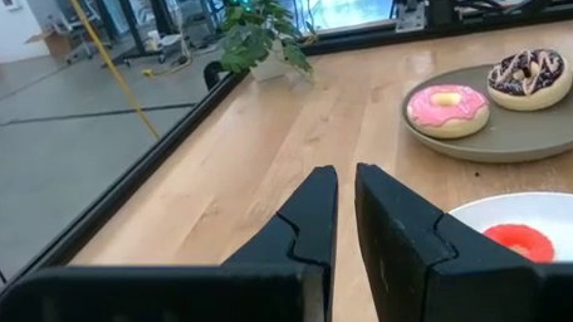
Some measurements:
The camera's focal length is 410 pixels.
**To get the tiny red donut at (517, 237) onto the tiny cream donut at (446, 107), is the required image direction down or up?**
up

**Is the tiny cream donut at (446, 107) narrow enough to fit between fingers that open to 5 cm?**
Nope.

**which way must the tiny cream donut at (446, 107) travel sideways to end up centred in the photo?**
left

